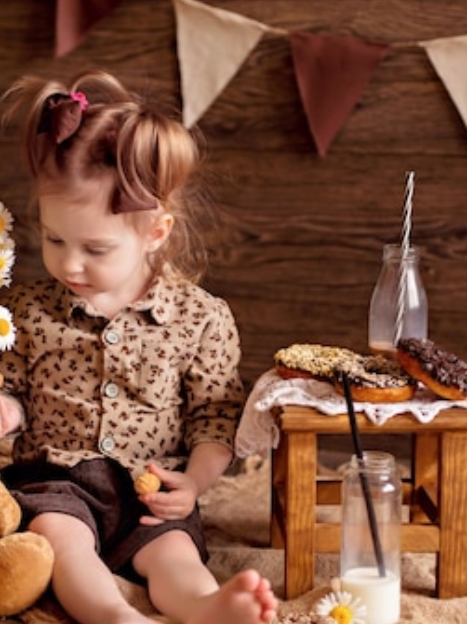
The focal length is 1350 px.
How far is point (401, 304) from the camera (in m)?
1.908
